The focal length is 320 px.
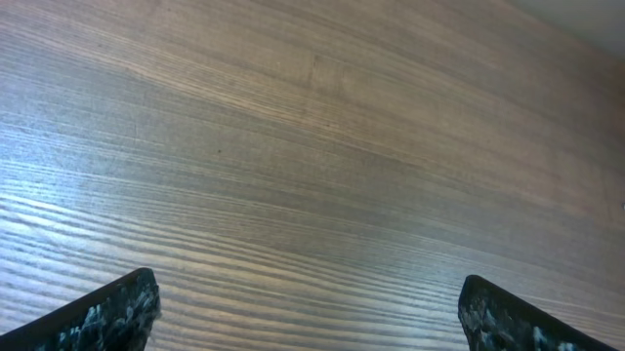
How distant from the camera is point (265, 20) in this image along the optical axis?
0.35 m

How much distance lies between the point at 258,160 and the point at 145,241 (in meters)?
0.11

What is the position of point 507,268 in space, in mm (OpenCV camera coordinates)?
(218, 104, 352)

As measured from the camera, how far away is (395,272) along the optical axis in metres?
0.30

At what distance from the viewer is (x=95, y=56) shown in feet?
0.88

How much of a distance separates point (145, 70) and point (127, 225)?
0.14 metres

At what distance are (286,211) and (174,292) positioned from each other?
0.11 m

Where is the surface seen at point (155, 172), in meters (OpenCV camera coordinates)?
(-0.126, -0.004, 0.253)

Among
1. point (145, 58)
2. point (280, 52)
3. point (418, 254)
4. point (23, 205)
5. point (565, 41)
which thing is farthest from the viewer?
point (565, 41)

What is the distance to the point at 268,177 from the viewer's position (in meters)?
0.29

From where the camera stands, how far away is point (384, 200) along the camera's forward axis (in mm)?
323

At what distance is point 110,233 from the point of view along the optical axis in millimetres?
229

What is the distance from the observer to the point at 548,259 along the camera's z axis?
38.1 centimetres

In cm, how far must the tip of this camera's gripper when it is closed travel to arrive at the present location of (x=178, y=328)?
17.7

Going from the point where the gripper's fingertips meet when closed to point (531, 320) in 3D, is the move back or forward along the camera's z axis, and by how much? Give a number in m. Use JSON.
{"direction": "back", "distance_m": 0.028}

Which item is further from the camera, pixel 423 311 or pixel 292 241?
pixel 423 311

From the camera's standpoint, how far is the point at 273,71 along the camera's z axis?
12.89 inches

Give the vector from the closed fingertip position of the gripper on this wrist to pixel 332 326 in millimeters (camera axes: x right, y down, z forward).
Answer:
(17, 91, 168)

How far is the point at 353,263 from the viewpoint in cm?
28.8

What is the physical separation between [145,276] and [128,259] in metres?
0.17

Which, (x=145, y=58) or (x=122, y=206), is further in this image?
(x=145, y=58)

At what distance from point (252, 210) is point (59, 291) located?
0.462ft

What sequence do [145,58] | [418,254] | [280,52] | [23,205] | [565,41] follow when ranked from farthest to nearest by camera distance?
1. [565,41]
2. [280,52]
3. [418,254]
4. [145,58]
5. [23,205]

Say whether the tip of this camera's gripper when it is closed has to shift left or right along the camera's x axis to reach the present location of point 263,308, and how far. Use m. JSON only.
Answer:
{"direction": "left", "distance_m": 0.038}

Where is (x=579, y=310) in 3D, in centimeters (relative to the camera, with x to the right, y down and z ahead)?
(31.5, 15.9, 37.1)

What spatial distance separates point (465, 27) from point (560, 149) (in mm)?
232

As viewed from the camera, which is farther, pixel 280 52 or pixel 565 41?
pixel 565 41
